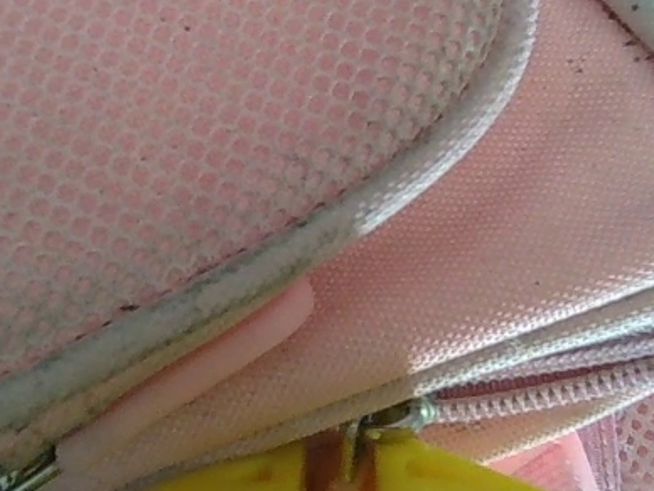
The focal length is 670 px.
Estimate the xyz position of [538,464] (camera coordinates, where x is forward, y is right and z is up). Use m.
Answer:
(0.100, 0.032, -0.033)

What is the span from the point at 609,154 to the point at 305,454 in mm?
54

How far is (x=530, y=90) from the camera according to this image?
0.086m

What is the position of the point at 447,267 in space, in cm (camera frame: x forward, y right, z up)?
(7.9, 1.4, -0.3)

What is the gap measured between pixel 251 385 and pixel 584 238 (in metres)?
0.043

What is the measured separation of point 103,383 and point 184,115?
0.030 metres

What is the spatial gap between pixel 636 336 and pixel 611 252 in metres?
0.014

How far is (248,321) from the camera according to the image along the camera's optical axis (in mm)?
71

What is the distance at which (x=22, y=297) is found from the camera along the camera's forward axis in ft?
0.228

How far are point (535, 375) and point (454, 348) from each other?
0.049 ft

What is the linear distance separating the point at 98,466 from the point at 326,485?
0.027 meters

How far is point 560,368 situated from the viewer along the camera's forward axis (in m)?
0.084

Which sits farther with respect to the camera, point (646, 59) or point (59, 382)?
point (646, 59)

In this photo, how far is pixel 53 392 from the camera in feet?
0.215

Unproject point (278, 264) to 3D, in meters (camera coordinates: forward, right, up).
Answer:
(0.069, -0.005, -0.002)

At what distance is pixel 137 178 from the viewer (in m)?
0.073

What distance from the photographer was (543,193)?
0.082 meters

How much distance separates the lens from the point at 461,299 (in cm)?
7.8

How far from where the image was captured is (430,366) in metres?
0.077
